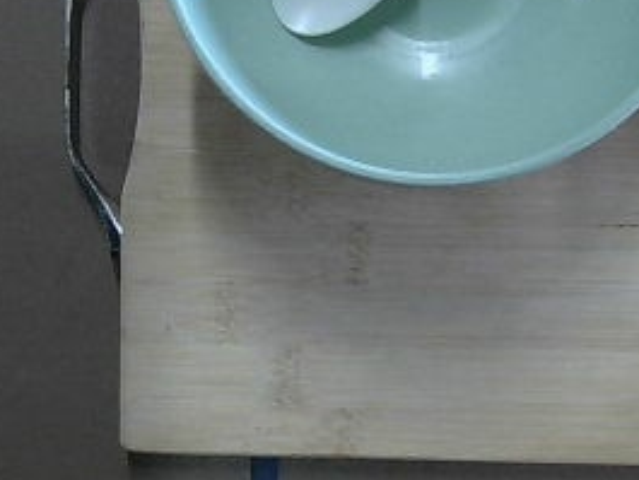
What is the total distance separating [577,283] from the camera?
0.339 meters

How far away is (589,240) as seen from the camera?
339 millimetres

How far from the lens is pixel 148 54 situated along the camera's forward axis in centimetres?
33.9

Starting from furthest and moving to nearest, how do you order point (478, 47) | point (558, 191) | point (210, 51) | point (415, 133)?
point (558, 191)
point (478, 47)
point (415, 133)
point (210, 51)

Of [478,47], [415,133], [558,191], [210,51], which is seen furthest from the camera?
[558,191]

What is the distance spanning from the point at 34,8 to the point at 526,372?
0.189m

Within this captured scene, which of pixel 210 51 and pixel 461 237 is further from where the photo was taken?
pixel 461 237

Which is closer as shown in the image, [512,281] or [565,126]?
[565,126]

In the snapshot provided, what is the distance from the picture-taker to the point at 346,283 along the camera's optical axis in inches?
13.36

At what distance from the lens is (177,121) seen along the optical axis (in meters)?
0.339

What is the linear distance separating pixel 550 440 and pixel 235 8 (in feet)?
0.525

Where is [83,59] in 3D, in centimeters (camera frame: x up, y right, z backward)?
(5.6, -7.3, -34.9)

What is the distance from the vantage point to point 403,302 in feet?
1.114

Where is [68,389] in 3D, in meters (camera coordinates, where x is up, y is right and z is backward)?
(-0.047, -0.079, -0.350)

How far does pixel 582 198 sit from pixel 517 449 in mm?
79

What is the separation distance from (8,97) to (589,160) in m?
0.180

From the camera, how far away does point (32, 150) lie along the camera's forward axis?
0.349 metres

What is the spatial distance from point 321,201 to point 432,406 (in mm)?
71

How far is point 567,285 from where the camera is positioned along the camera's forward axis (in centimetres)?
33.9

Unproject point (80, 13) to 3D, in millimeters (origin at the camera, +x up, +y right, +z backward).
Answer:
(70, -74, -348)

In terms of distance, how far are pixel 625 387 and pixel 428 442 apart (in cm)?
6.3

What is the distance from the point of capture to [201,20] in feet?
0.906
